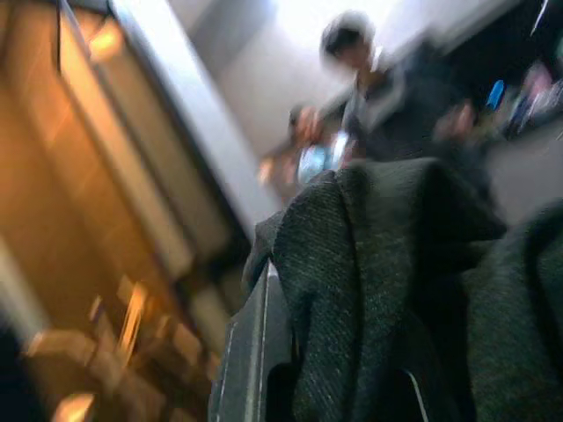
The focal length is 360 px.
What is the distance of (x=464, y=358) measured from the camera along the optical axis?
0.071m

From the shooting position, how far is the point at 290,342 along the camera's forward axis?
67 millimetres

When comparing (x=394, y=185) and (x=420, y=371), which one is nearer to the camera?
(x=420, y=371)

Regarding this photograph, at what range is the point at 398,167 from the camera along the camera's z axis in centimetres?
9.6

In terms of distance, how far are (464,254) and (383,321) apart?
3.9 cm

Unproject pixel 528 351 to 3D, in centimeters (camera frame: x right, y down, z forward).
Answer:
(4.5, 2.7, 6.4)

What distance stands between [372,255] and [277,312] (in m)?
0.022

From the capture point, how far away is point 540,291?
0.066 metres

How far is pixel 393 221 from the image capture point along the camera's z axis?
0.073m

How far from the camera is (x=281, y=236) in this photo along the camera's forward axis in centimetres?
7.7

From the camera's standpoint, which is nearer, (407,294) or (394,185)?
(407,294)

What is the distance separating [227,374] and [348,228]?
0.037m

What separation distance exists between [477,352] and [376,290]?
2.7 cm

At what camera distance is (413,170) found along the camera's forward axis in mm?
92

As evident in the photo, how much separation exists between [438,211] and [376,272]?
0.036 metres

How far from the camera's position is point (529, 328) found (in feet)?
0.213

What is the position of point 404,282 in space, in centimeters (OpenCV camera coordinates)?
(2.2, 1.4, 6.4)

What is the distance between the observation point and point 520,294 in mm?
67

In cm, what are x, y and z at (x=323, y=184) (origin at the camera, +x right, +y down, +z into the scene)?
(0.9, -0.5, 8.0)

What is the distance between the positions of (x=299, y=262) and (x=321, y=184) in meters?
0.019
